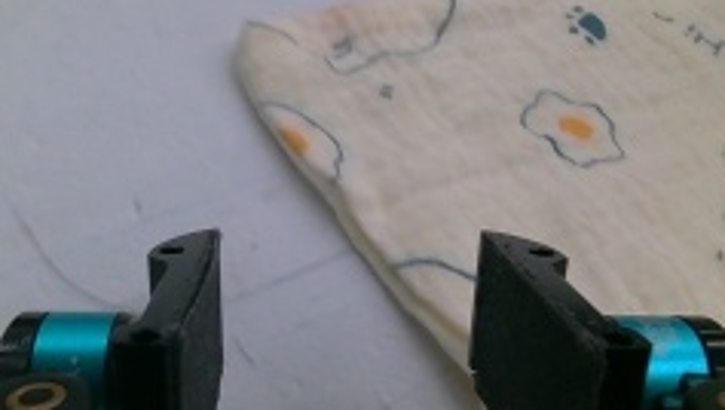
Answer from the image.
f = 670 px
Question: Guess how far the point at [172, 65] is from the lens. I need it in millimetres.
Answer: 166mm

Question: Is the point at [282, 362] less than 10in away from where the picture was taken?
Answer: yes

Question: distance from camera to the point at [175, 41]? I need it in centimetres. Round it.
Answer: 17cm

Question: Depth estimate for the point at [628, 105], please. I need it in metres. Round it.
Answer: 0.21m

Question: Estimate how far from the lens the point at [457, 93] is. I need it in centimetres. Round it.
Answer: 19cm

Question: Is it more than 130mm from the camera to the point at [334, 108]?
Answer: yes

